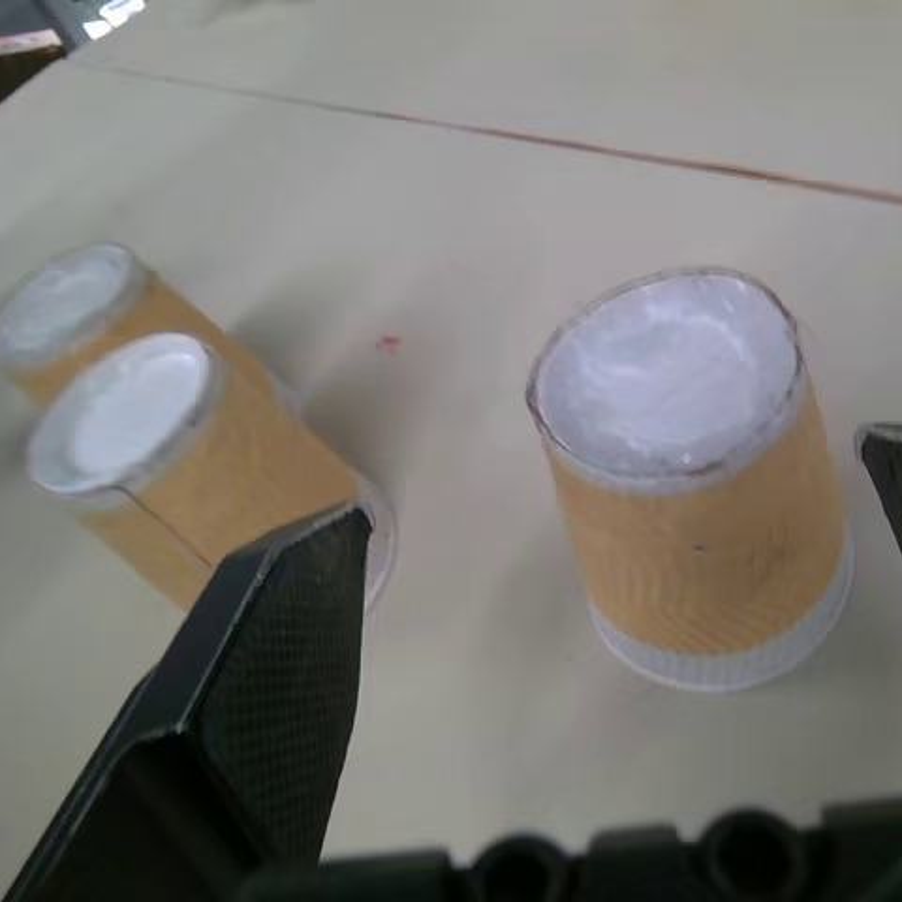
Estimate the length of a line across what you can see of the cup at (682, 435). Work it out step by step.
Actual span ≈ 9.6 cm
Edges: (636, 282), (758, 683)
Span in pixels = √((758 - 636)² + (683 - 282)²) = 419 px
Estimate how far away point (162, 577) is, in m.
0.197
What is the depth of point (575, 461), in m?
0.141
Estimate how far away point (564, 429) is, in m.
0.145
